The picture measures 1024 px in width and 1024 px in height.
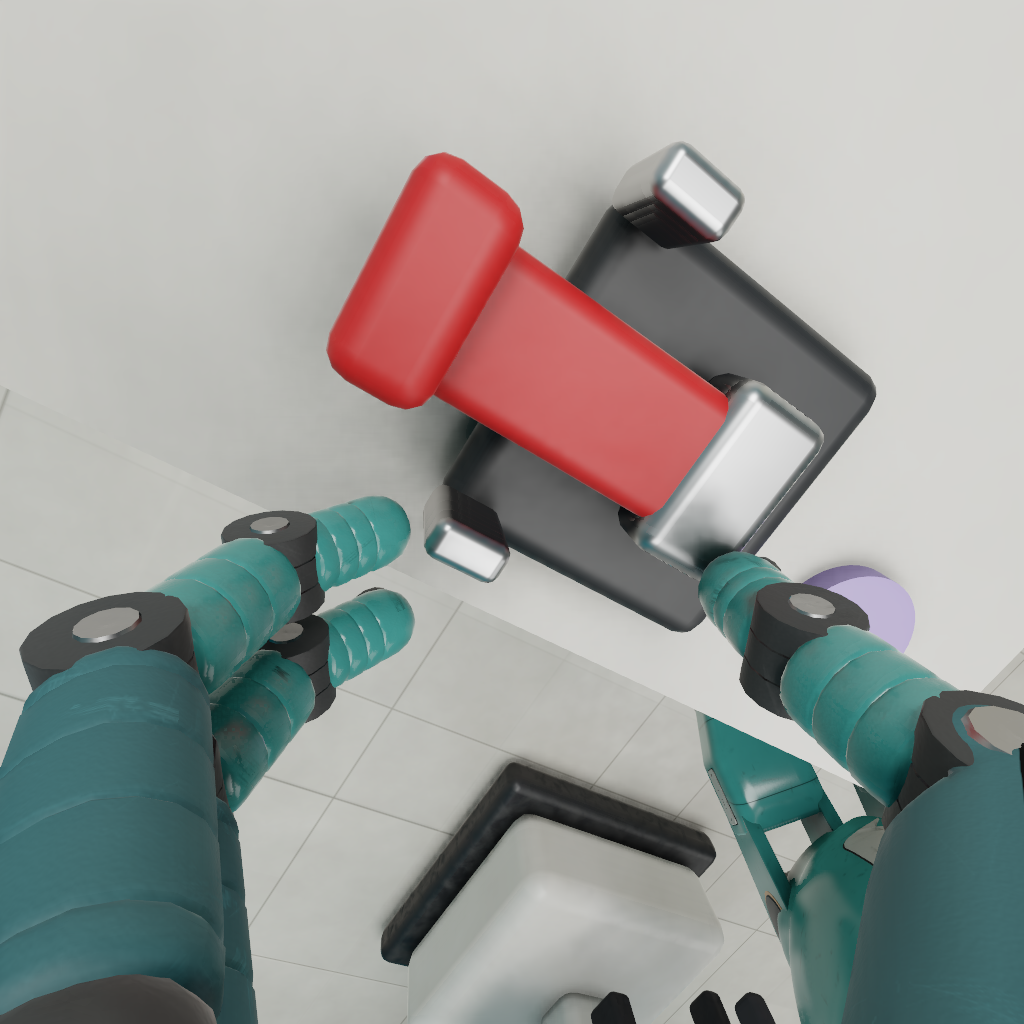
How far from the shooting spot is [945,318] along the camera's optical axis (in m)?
0.161

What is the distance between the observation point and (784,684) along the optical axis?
0.095 m

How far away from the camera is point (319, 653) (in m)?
0.109

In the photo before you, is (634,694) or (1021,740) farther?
(634,694)

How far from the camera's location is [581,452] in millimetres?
116

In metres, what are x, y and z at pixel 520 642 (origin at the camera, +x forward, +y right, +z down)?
(1.314, 0.020, 0.303)

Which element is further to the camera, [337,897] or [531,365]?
[337,897]

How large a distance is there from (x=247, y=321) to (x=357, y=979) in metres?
2.121

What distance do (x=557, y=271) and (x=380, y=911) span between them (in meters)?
1.886

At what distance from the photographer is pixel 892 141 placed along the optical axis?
141mm

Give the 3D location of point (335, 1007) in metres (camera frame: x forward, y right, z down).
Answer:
(1.693, -0.528, 1.482)

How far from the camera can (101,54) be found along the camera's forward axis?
4.44 inches

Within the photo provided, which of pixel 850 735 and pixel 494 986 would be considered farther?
pixel 494 986

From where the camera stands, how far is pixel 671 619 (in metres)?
0.165

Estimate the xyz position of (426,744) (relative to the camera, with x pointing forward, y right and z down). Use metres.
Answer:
(1.382, -0.209, 0.568)

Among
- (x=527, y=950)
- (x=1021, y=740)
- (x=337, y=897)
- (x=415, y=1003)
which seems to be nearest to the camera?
(x=1021, y=740)

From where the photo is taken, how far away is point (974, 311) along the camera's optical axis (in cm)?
16.1

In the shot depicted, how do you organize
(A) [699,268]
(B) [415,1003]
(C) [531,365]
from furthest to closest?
(B) [415,1003] → (A) [699,268] → (C) [531,365]

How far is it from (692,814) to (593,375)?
1.823 meters

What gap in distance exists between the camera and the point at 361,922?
1576mm

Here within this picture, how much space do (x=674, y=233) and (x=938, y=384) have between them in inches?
4.41

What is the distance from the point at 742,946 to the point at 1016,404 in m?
2.357

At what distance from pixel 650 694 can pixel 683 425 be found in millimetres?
1434
